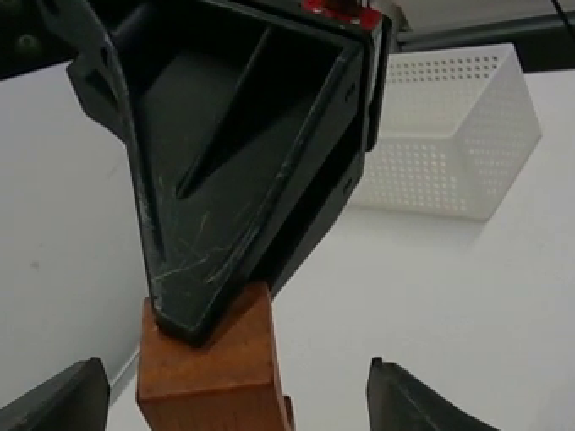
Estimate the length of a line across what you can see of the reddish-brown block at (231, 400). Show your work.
Physical span ≈ 3.0 cm
Edge pixels: (143, 416), (282, 392)
Apparent span = sqrt((282 - 143)^2 + (416 - 392)^2) = 141 px
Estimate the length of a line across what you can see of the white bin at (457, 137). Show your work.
Physical span ≈ 15.8 cm
Edge pixels: (440, 213), (459, 50)
Apparent span = sqrt((459 - 440)^2 + (213 - 50)^2) = 164 px
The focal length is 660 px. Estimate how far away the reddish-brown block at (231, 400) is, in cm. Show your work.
Depth = focal length * physical span / apparent span = 660 * 3.0 / 141 = 14.0 cm
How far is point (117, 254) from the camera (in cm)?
76.4
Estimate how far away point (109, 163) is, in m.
0.740
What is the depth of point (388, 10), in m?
1.004
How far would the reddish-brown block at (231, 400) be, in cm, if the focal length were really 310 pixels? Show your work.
Depth = focal length * physical span / apparent span = 310 * 3.0 / 141 = 6.6 cm
